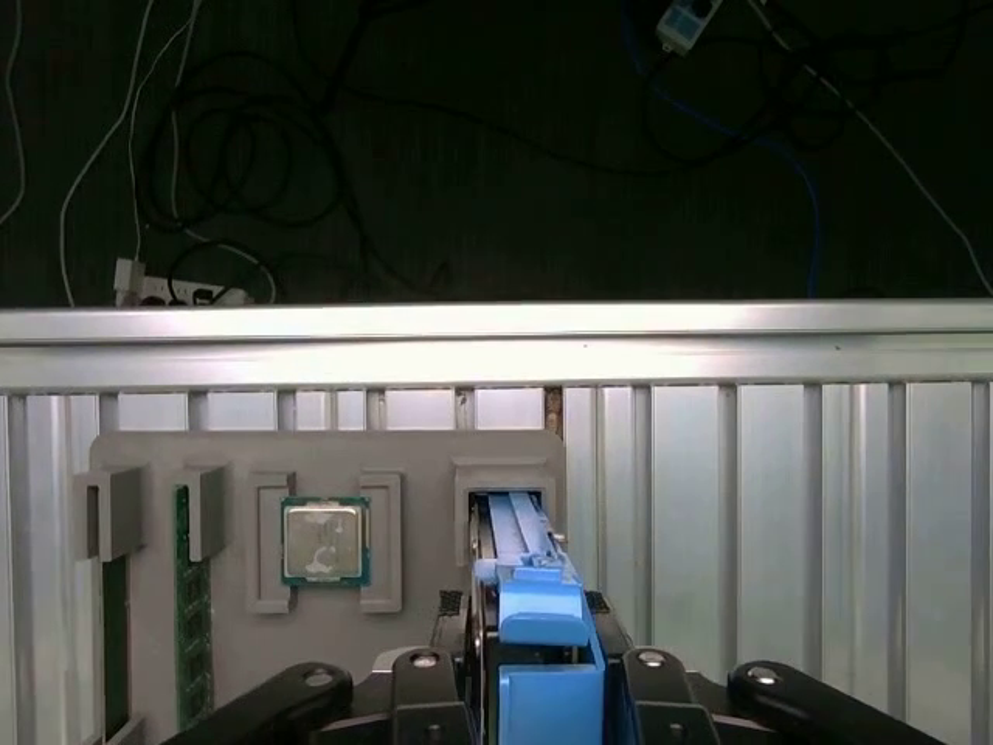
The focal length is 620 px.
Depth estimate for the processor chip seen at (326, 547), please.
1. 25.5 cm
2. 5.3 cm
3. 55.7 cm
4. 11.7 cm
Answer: 1. 25.5 cm
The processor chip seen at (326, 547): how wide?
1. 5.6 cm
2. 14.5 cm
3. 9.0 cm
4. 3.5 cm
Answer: 4. 3.5 cm
